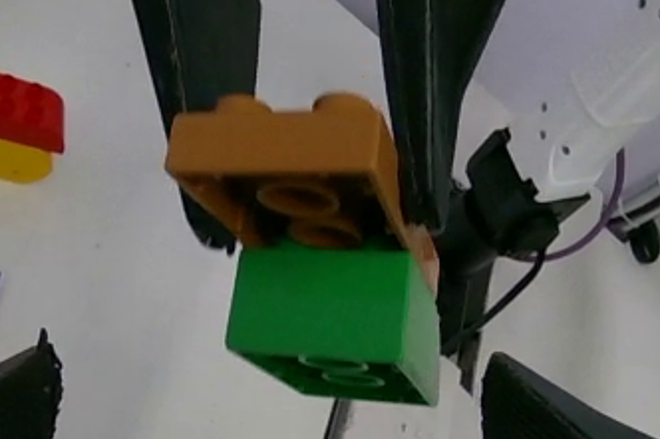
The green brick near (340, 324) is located 26 millimetres from the end effector's fingertips.
